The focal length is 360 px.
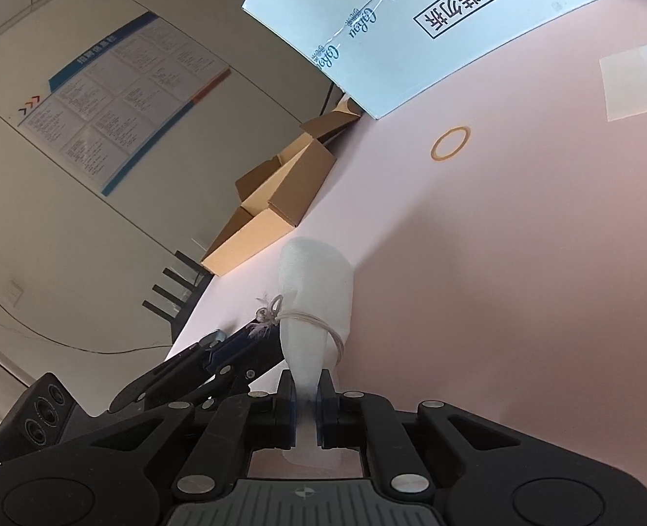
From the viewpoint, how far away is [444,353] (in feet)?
0.509

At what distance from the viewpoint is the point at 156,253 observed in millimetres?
1592

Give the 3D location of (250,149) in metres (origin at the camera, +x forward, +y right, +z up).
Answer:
(2.003, -0.414, 0.657)

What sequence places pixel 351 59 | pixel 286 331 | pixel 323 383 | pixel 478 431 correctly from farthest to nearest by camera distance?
pixel 351 59 → pixel 286 331 → pixel 323 383 → pixel 478 431

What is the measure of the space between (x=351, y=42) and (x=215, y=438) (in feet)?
1.660

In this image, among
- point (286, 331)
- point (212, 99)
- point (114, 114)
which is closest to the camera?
point (286, 331)

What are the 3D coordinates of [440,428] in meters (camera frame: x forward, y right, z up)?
(0.074, 0.027, -0.037)

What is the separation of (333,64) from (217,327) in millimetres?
413

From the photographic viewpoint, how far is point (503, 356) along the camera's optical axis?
0.421ft

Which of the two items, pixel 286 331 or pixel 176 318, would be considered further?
pixel 176 318

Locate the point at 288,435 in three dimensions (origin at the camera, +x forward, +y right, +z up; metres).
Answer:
(0.092, -0.009, -0.047)

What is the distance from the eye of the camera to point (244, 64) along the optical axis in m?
2.110

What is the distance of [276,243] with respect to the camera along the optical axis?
0.507 metres

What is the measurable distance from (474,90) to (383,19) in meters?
0.169

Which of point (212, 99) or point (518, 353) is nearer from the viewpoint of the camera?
point (518, 353)

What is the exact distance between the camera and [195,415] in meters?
0.085

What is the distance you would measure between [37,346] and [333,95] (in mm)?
2434

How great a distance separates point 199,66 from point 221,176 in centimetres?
79.3

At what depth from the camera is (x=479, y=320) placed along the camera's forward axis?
0.150 metres

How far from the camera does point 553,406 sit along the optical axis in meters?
0.097

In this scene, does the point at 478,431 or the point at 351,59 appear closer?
the point at 478,431

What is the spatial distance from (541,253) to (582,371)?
6.2cm

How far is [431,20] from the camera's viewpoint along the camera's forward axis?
0.357m
